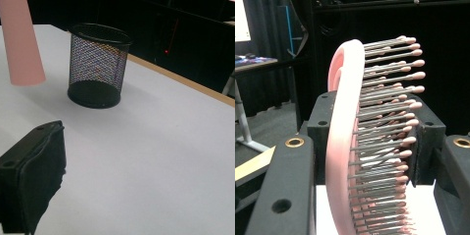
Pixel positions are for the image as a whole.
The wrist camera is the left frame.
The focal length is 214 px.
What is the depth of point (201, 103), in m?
0.395
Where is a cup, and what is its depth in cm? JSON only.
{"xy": [97, 64], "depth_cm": 27.4}
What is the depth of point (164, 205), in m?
0.195
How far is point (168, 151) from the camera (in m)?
0.261
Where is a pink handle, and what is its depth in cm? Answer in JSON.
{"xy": [20, 44], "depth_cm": 17.5}
